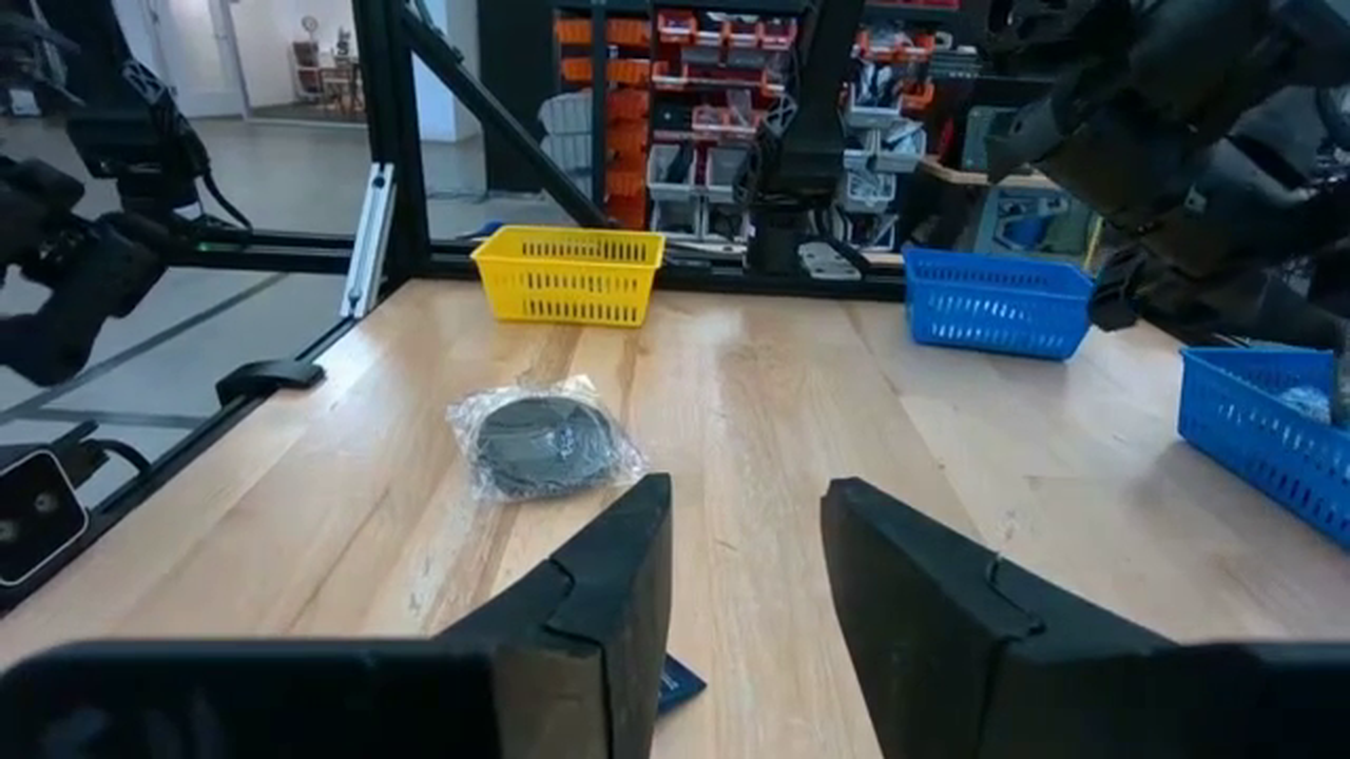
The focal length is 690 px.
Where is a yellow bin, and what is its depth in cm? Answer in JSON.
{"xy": [564, 275], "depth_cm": 56.0}
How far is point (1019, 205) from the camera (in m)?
2.255
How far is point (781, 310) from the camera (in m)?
0.641
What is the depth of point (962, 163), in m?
2.069
